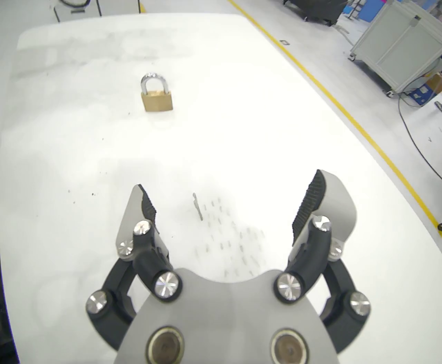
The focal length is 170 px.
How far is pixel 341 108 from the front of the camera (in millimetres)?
1743

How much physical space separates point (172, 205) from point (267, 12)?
160.11 inches

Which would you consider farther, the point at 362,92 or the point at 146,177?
the point at 362,92

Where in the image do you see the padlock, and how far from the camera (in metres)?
[157, 100], 0.259 metres

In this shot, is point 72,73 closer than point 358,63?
Yes

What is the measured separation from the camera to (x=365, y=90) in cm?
206.9

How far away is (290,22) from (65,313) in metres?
4.145

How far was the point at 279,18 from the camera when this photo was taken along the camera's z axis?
9.019ft

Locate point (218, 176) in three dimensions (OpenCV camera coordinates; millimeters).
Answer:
(-8, 1, 243)

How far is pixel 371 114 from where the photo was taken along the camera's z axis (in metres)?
1.816

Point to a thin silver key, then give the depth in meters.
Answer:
(197, 206), 0.216 meters

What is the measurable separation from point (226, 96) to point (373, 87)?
2.961 m

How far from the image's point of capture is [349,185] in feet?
0.936

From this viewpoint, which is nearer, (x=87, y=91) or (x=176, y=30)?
(x=87, y=91)

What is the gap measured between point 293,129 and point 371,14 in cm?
764.0

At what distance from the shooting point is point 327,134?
336 mm

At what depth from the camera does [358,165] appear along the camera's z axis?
312 millimetres

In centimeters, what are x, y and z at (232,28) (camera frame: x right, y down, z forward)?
(2.4, -45.5, 48.1)

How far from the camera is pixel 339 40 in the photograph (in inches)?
112.25
